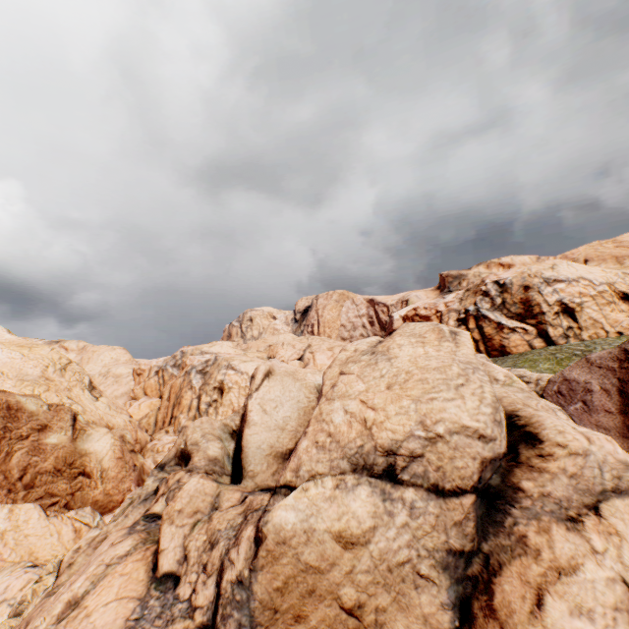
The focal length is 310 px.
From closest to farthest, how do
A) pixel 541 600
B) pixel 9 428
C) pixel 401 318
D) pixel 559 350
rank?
pixel 541 600 < pixel 9 428 < pixel 559 350 < pixel 401 318

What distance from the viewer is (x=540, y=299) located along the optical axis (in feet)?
162

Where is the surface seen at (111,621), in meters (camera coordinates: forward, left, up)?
(4.03, 2.60, -3.93)

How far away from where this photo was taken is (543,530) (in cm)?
286

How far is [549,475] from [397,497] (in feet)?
4.93

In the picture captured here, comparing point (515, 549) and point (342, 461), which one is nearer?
point (515, 549)

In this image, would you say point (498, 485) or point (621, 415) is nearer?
point (498, 485)

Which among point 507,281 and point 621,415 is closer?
point 621,415

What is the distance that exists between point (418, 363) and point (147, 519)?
6010 mm

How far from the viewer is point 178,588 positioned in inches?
171

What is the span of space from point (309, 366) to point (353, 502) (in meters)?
61.7

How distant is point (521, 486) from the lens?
318 centimetres

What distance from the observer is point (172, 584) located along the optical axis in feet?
14.6

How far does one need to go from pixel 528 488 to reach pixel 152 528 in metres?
6.17

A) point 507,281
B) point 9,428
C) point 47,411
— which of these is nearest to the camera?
point 9,428

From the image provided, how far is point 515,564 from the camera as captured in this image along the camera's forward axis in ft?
9.23

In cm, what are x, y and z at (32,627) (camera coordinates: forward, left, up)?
(398, 356, -396)

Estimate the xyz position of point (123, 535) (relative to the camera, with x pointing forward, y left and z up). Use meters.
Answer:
(5.66, 3.44, -3.97)

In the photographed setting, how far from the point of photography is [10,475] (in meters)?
22.4

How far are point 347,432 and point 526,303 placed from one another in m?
57.6

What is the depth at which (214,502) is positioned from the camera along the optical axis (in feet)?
17.1

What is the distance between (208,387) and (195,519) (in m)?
46.4

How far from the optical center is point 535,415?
3588 mm
